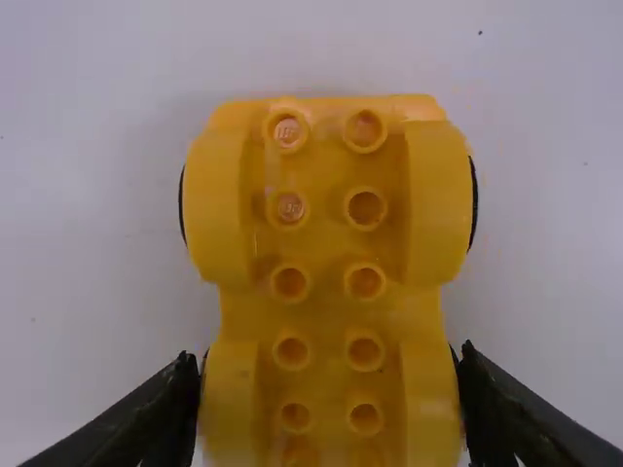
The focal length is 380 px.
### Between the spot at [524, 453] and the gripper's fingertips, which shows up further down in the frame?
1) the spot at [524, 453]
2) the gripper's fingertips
1) the spot at [524, 453]

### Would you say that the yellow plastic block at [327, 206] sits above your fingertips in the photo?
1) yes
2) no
1) yes

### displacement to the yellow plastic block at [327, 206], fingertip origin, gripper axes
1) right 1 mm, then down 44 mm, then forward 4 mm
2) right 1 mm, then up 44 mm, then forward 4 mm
2) right 1 mm, then up 44 mm, then forward 4 mm

